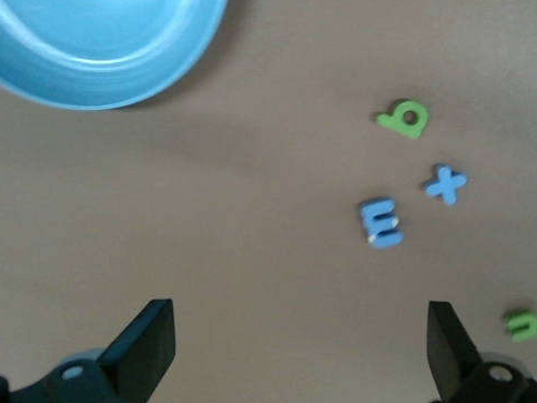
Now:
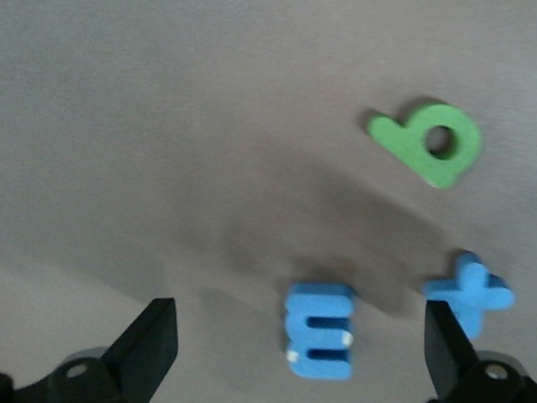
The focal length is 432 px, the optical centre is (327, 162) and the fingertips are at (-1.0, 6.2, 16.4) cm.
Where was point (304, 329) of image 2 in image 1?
[373, 223]
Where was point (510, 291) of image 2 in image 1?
[465, 175]
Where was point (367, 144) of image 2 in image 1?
[378, 128]
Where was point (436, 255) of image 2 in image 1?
[425, 170]
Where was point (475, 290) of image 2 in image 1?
[447, 180]
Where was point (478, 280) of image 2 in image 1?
[447, 175]
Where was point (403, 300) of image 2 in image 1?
[416, 196]
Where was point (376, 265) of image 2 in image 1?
[398, 183]
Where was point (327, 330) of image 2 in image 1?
[384, 220]
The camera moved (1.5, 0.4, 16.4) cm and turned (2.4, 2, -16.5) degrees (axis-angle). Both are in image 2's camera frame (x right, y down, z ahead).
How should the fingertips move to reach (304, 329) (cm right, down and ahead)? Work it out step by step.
Same point in image 1: (373, 223)
Lens distortion: small
Corrected for the turn = (373, 223) rotated by (-2.4, -2, 16.5) degrees = (336, 250)
Disparity in y = 250 - 329 = -79 px
Pixels from centre = 250 - 162 = 88 px
Depth = (focal length · move down - pixels from centre · move ahead) / disparity = (432 · 0.4 - 88 · 16.4) / (-79) = (172.8 - 1443.2) / (-79) = -1270.4 / (-79) = 16.1 cm
Right of the camera = (x - centre x) · depth / focal length = (304 - 327) · 16.1 / 432 = -0.9 cm
Down from the camera = (y - centre y) · depth / focal length = (329 - 162) · 16.1 / 432 = 6.2 cm
Offset = (right, down, depth) - fingertips = (-0.9, 6.2, 16.1) - (-1.0, 6.2, 16.4) = (0.1, 0.0, -0.3) cm
If I closed now, would that point be between the fingertips? yes
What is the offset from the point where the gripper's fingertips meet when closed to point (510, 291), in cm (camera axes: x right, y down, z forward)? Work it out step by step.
Same point in image 1: (465, 175)
Lens distortion: small
Corrected for the turn = (465, 175) rotated by (-2.4, -2, 16.5) degrees = (437, 229)
Disparity in x = 437 - 510 = -73 px
Pixels from centre = 437 - 327 = 110 px
Depth = (focal length · move right - pixels from centre · move ahead) / disparity = (432 · 1.5 - 110 · 16.4) / (-73) = (648 - 1804) / (-73) = -1156 / (-73) = 15.8 cm
Right of the camera = (x - centre x) · depth / focal length = (510 - 327) · 15.8 / 432 = 6.7 cm
Down from the camera = (y - centre y) · depth / focal length = (291 - 162) · 15.8 / 432 = 4.7 cm
Offset = (right, down, depth) - fingertips = (6.7, 4.7, 15.8) - (-1.0, 6.2, 16.4) = (7.7, -1.5, -0.6) cm
If I closed now, would that point be between the fingertips? no
